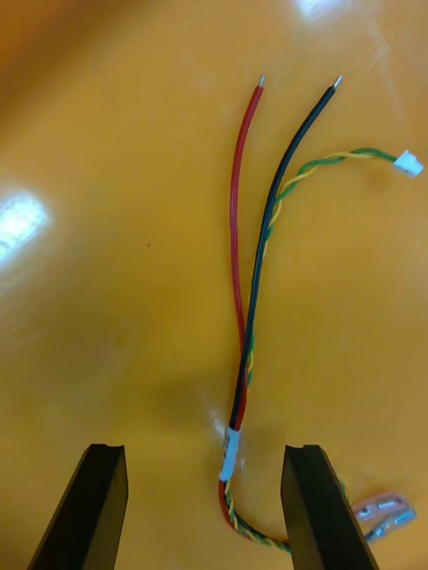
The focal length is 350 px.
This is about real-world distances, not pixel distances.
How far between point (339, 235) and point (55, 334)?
8.9 centimetres

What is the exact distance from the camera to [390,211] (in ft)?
0.304

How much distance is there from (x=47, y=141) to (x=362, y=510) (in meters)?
0.163

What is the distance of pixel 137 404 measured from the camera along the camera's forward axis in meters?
0.118

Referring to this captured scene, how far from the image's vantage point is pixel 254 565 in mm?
146

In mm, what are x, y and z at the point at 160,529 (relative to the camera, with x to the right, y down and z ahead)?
(-18, 99, 140)

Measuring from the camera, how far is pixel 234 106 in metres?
0.085

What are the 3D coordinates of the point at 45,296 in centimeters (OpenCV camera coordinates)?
(-4.8, 0.3, 10.4)

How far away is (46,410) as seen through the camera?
0.120 meters

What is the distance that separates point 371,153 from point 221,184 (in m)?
0.037

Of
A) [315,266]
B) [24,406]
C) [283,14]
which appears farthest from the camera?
[24,406]

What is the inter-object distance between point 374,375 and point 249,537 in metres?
0.085

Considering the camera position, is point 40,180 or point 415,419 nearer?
point 40,180

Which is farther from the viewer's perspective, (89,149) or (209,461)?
(209,461)

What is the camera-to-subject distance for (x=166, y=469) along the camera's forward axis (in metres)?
0.128

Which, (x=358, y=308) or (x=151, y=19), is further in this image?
(x=358, y=308)

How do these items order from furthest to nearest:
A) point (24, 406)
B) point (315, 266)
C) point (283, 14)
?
point (24, 406)
point (315, 266)
point (283, 14)

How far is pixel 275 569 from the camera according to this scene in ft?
0.482

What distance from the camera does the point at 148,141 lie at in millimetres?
88

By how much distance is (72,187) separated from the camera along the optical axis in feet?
0.304

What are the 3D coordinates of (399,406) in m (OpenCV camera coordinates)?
(0.064, 0.040, 0.115)

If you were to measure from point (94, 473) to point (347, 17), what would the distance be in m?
0.123

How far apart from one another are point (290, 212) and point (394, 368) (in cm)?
6.1
